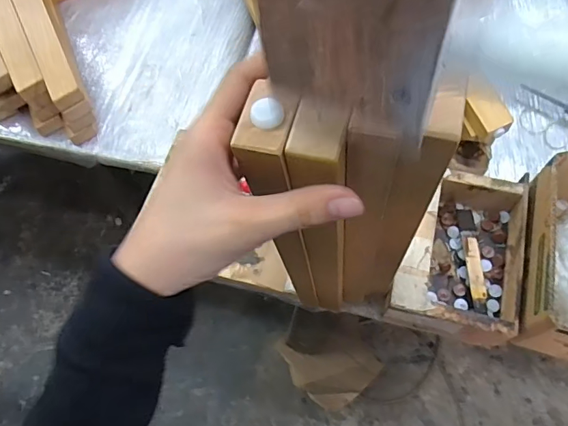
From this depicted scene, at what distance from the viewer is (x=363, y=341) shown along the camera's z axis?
1399mm

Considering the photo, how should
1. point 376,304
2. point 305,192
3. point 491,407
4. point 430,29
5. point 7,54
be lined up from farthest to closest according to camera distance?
point 491,407 → point 7,54 → point 376,304 → point 305,192 → point 430,29

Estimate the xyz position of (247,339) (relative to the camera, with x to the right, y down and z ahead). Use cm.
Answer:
(-11.7, 40.6, 147.0)

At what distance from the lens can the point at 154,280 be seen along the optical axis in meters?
0.22

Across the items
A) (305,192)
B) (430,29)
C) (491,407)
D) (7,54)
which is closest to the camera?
(430,29)

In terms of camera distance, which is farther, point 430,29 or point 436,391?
point 436,391

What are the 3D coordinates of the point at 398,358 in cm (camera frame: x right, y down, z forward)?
(34.7, 44.2, 138.9)

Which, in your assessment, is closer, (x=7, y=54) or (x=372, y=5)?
(x=372, y=5)

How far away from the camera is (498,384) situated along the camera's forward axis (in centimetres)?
134.2

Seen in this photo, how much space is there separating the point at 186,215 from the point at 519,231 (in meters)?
0.55

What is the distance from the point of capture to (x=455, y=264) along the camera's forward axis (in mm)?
663

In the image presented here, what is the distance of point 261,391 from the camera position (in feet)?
4.60

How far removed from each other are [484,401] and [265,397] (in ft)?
2.11

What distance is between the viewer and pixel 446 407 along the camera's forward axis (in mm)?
1336

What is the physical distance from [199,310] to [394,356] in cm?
63.6

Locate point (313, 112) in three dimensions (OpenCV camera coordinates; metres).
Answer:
(0.015, -0.050, 0.227)

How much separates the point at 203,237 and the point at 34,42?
80.5cm

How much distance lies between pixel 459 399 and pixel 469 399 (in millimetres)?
27

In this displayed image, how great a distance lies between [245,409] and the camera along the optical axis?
4.540 feet

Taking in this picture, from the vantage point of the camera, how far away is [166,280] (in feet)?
0.74

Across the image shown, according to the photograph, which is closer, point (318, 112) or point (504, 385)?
point (318, 112)

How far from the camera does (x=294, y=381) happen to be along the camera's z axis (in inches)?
54.53

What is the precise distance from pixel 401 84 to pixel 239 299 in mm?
1400
